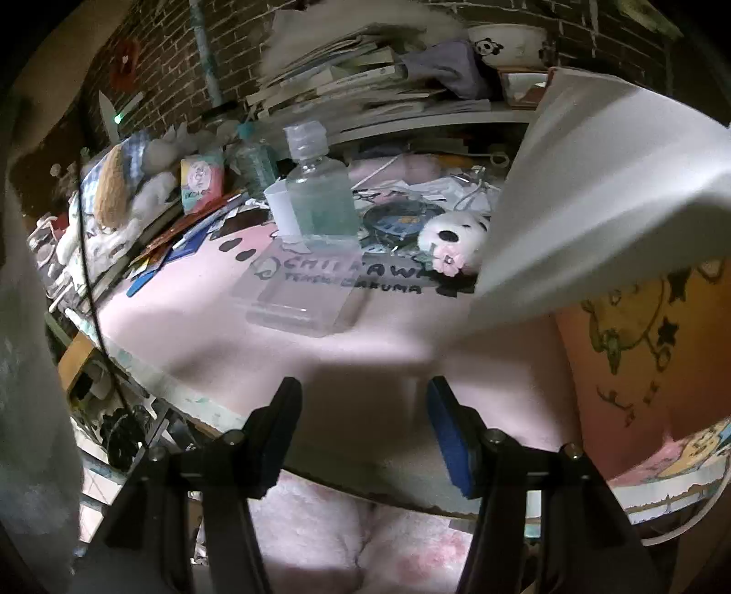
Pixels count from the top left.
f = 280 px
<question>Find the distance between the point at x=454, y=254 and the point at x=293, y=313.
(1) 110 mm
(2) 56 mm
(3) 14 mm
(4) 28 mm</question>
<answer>(1) 110 mm</answer>
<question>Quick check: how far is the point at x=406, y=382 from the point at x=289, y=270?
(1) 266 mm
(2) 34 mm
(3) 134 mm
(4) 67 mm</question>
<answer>(3) 134 mm</answer>
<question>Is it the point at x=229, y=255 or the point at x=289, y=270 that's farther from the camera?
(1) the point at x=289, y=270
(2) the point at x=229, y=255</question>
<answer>(2) the point at x=229, y=255</answer>
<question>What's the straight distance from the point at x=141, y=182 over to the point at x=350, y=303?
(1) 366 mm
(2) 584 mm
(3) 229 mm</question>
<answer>(1) 366 mm</answer>
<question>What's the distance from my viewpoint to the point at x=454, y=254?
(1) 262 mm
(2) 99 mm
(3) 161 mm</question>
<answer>(3) 161 mm</answer>
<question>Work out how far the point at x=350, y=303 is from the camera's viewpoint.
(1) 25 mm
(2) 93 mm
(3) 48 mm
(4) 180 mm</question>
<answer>(4) 180 mm</answer>
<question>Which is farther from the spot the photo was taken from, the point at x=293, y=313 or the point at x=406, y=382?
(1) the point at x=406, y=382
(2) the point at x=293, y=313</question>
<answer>(2) the point at x=293, y=313</answer>
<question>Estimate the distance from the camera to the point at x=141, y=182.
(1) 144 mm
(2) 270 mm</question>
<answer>(2) 270 mm</answer>
